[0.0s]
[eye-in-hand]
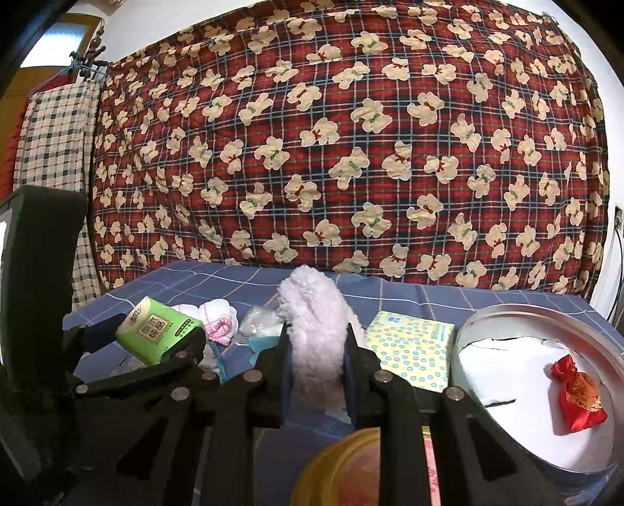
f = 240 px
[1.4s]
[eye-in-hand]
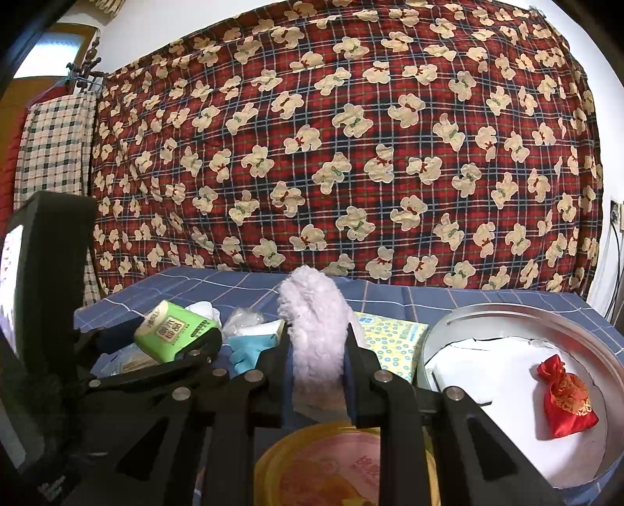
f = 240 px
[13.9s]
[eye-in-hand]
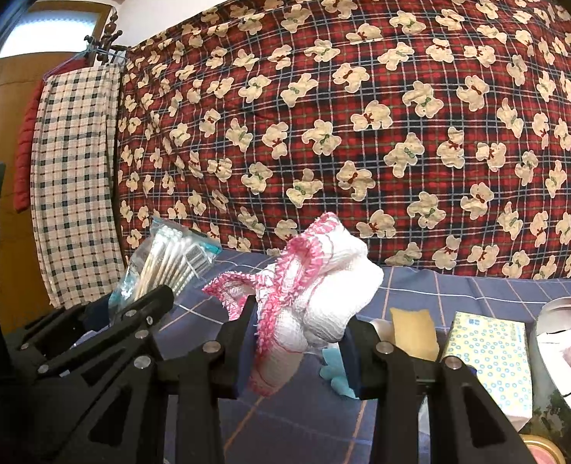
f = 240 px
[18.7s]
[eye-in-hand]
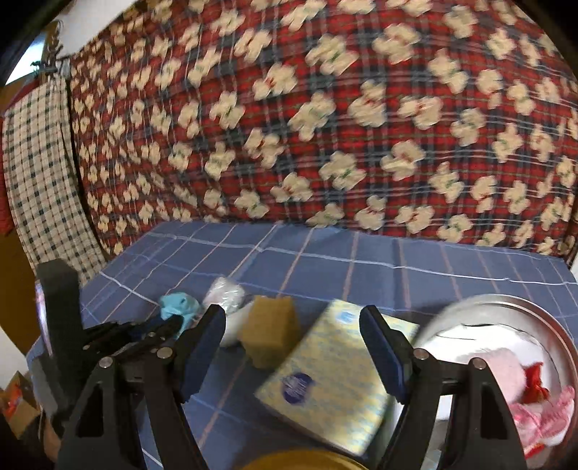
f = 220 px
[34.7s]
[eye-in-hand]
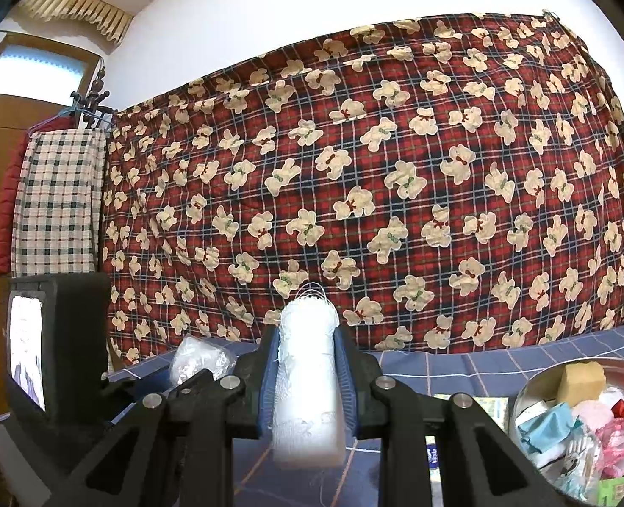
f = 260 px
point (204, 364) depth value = 0.19 m
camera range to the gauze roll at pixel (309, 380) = 0.10 m
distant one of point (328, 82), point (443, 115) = Point (328, 82)
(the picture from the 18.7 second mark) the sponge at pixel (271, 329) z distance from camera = 0.19 m
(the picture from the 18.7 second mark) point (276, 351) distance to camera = 0.18 m
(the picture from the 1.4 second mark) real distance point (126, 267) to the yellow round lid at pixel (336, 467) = 0.93 m
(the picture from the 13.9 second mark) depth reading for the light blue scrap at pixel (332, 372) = 0.19 m
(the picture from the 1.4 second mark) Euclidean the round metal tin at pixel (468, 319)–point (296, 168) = 0.40 m
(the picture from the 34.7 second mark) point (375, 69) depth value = 0.45 m
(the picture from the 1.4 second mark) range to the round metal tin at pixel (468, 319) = 0.25 m
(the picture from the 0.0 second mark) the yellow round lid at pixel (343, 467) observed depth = 0.09 m
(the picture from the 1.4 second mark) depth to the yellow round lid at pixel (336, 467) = 0.10 m
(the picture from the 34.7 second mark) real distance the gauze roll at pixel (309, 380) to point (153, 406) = 0.06 m
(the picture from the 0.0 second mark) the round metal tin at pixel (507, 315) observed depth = 0.24 m
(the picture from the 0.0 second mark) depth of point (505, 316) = 0.24 m
